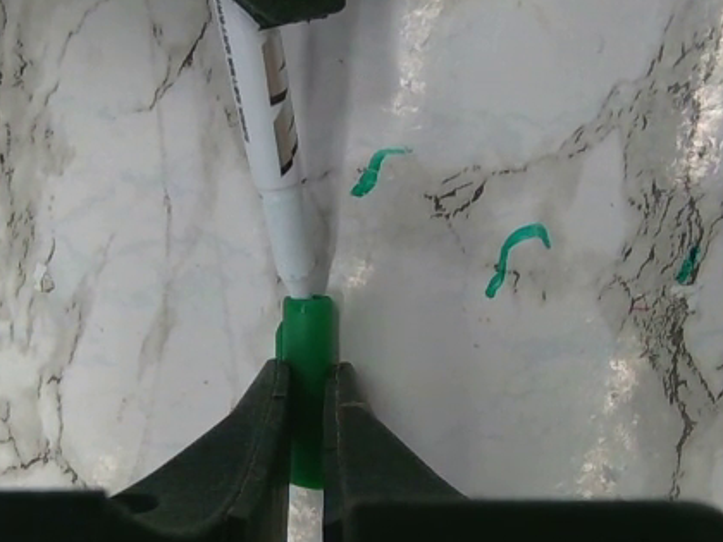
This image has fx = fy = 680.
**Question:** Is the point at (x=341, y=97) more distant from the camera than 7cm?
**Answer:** yes

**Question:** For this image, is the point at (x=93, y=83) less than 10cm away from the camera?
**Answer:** no

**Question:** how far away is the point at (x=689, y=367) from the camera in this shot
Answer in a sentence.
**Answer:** I'd estimate 14.2cm.

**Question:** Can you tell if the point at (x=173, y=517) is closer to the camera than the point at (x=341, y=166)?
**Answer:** yes

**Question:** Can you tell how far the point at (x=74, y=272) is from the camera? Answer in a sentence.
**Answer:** It's about 16.3cm away.

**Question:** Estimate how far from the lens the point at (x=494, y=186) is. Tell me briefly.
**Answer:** Around 14.6cm.

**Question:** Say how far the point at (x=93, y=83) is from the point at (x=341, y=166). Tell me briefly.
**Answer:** Close to 6.3cm.

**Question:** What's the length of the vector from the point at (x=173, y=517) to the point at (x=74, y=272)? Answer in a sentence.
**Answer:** That's roughly 11.0cm.

